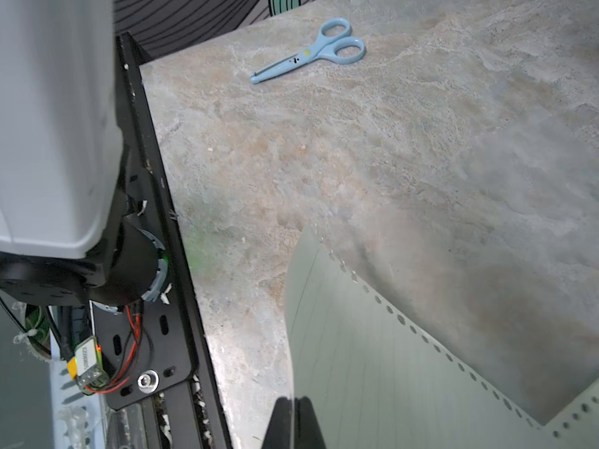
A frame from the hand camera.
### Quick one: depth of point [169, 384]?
227 millimetres

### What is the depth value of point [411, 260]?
274 millimetres

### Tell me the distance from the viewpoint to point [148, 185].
303 millimetres

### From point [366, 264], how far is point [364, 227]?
33 millimetres

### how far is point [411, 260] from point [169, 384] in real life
220 millimetres

